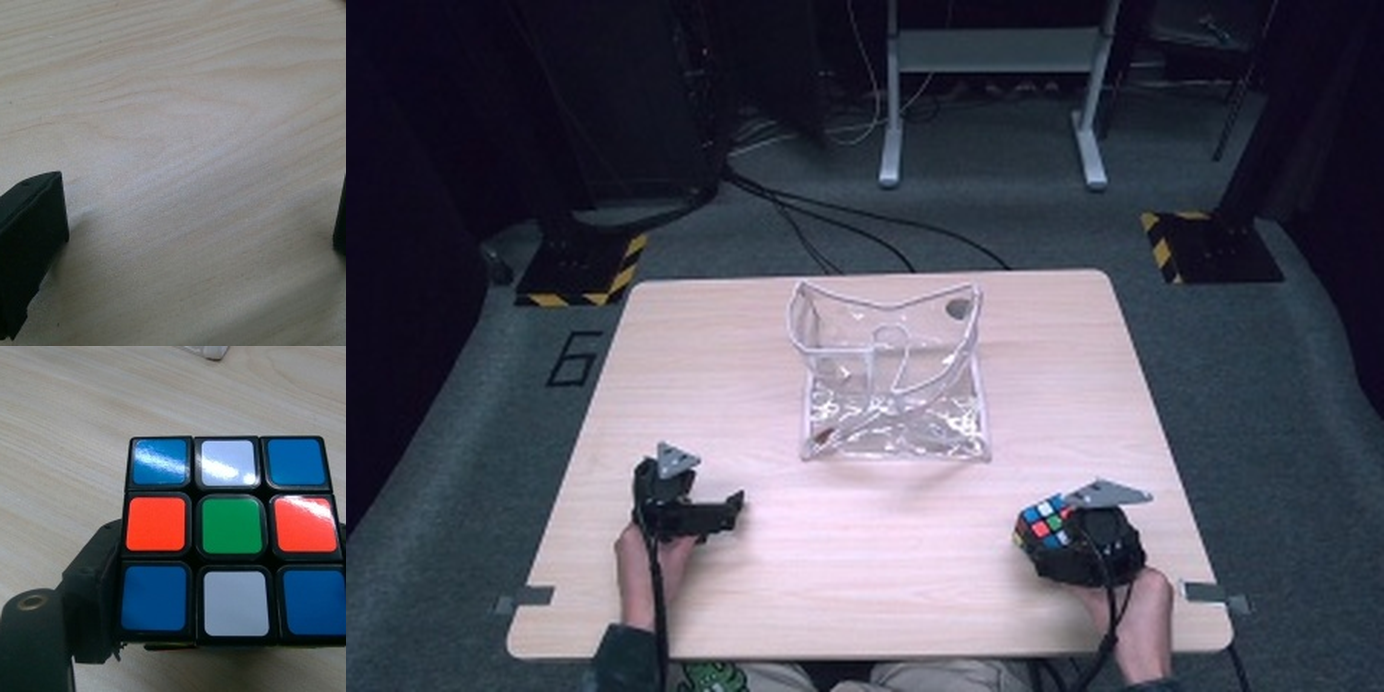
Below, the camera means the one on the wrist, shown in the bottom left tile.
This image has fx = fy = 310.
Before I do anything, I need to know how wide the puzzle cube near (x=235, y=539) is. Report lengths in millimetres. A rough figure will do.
The puzzle cube near (x=235, y=539): about 58 millimeters.

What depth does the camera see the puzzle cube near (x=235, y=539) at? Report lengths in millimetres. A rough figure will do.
I'd say 84 millimeters.

